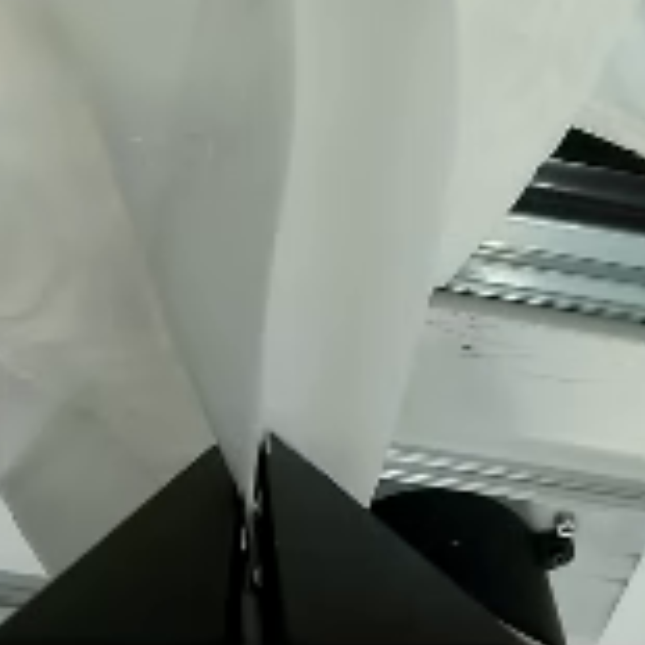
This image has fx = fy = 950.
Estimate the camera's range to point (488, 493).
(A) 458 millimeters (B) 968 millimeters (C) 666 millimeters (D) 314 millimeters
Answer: A
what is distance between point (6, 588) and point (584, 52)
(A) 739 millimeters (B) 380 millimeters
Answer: B
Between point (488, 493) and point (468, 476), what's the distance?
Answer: 14 millimeters
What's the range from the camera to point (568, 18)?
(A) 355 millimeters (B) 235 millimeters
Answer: A
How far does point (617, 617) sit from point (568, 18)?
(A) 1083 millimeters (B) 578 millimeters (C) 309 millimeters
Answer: C
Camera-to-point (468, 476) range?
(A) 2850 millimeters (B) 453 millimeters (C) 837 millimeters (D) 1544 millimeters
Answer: B
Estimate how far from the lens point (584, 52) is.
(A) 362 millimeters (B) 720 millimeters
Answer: A
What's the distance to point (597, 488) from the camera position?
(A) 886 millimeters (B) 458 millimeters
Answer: B
